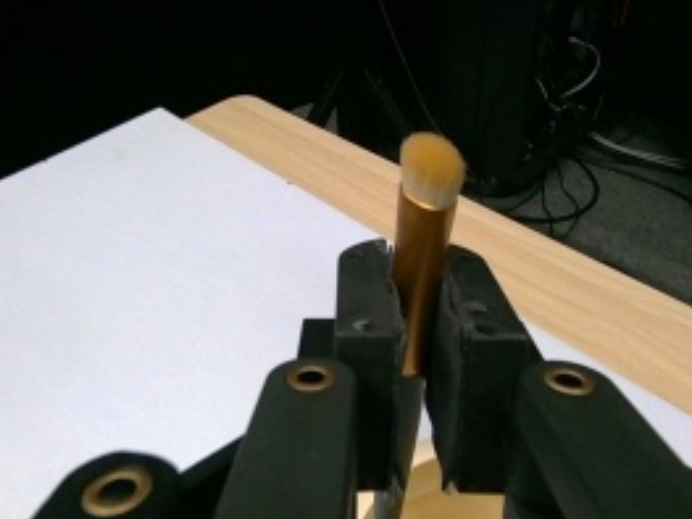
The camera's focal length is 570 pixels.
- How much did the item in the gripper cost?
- Can't tell from the photo.
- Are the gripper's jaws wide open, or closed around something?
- The gripper is closed around an object.
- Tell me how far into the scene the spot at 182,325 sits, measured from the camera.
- 363 millimetres or so.
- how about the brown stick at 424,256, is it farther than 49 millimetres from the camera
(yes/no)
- Yes
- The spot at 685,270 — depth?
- About 1317 millimetres from the camera.
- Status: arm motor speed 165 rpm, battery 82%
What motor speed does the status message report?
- 165 rpm
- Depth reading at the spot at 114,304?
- Depth: 381 millimetres.
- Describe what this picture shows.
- A black gripper holds a brush with a golden-brown handle and pale bristles above a light wood table partly covered by a white sheet, with dark equipment and cables in the background.
